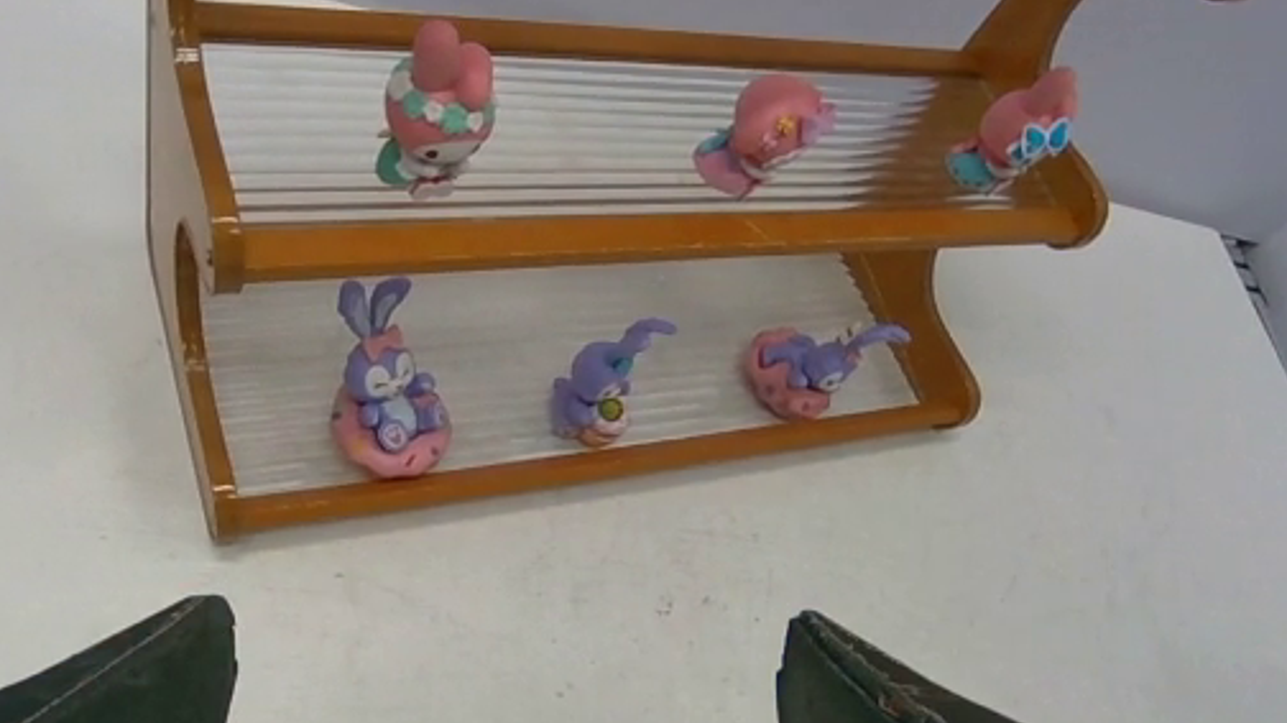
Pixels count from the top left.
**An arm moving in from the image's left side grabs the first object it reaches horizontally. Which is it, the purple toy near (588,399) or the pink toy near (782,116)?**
The purple toy

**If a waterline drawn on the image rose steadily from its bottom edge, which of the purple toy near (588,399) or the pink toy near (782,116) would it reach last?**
The pink toy

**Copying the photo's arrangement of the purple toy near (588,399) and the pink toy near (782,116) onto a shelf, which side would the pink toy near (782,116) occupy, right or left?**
Right

